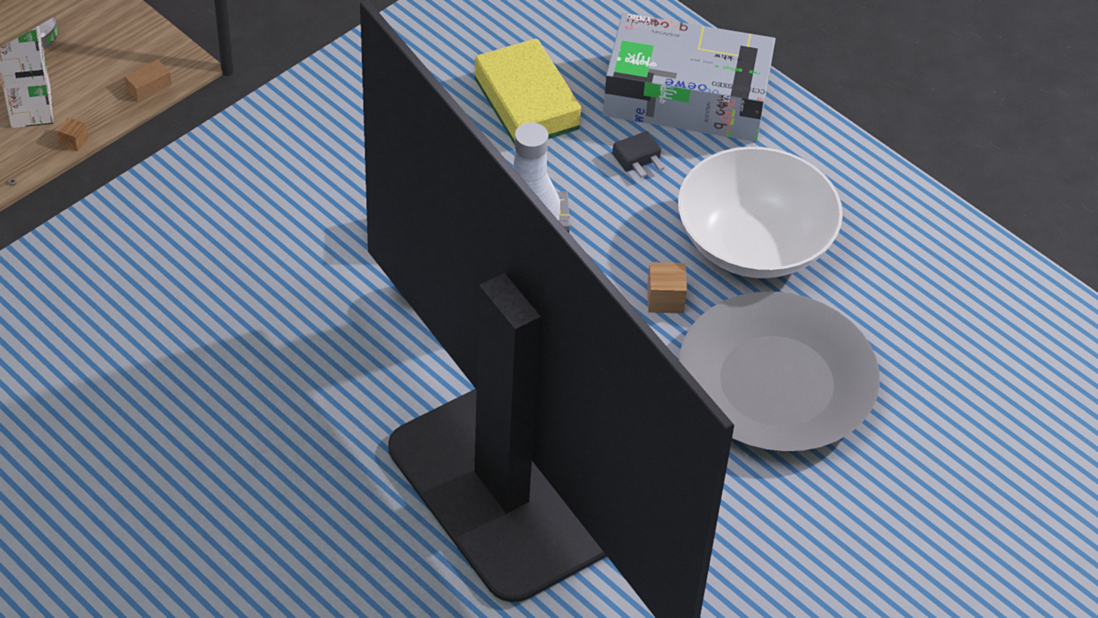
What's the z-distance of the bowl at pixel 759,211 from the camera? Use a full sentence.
Relative to the camera, the bowl at pixel 759,211 sits at a depth of 2.30 m.
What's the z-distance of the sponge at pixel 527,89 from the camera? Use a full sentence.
Relative to the camera, the sponge at pixel 527,89 sits at a depth of 2.36 m.
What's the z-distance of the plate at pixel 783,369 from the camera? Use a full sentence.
Relative to the camera, the plate at pixel 783,369 sits at a depth of 2.18 m.
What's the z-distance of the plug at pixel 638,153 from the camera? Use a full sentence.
Relative to the camera, the plug at pixel 638,153 sits at a depth of 2.33 m.
